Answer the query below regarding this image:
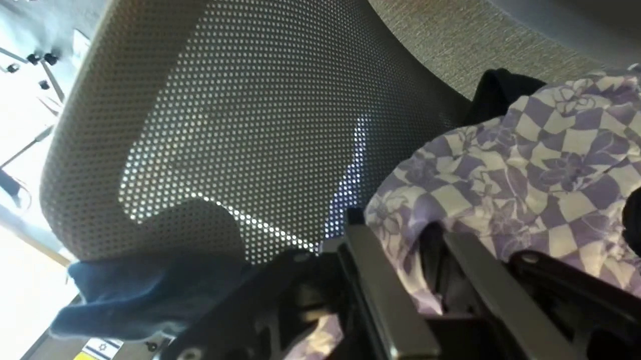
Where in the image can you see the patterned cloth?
(550, 170)

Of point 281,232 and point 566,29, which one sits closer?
point 281,232

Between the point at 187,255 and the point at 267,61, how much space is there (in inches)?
4.97

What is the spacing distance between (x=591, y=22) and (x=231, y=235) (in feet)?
1.362

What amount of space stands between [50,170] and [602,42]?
1.625 feet

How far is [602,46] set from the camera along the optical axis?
39.2cm

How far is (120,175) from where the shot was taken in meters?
0.186

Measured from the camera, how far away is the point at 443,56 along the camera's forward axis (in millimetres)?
1223

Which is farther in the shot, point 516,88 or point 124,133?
point 516,88

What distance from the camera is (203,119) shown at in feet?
0.674

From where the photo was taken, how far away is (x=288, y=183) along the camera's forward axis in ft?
0.741

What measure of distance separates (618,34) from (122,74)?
45.4cm

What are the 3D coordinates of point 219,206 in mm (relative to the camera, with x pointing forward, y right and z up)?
(204, -57, -14)

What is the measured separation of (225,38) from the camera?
0.706ft

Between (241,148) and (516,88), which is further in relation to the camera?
(516,88)

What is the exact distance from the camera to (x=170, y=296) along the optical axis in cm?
15.9

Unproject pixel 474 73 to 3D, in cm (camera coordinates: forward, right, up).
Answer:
(121.1, 50.3, 35.8)

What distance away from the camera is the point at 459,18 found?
44.17 inches
